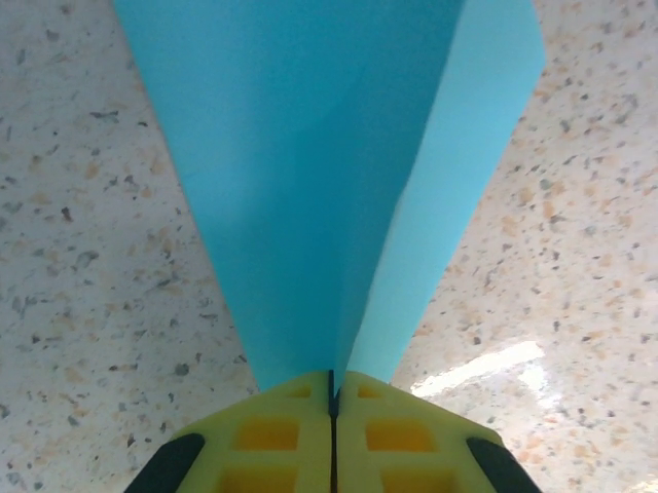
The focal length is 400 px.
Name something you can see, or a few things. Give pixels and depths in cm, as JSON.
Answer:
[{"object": "bench", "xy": [82, 257], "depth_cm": 10.0}]

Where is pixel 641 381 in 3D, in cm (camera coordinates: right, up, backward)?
(8.5, -3.7, -10.8)

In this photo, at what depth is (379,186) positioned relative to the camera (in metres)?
0.100

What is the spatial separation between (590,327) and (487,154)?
0.054 m

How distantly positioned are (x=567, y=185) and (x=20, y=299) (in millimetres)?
143

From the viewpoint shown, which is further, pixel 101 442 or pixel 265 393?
pixel 101 442

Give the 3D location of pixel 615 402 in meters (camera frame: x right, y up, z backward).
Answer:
(0.078, -0.043, -0.108)

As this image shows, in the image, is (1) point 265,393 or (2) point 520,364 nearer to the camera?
(1) point 265,393

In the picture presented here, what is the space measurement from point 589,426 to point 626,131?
3.14 inches

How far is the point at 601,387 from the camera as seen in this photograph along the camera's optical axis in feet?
0.354

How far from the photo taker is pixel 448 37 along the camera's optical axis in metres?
0.099

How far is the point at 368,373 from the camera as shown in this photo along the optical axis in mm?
103

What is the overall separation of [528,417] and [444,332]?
0.034 meters

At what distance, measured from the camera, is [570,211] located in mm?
105

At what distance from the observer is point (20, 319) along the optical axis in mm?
100

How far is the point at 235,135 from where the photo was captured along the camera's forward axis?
0.323ft

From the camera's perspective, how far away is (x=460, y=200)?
0.102 m
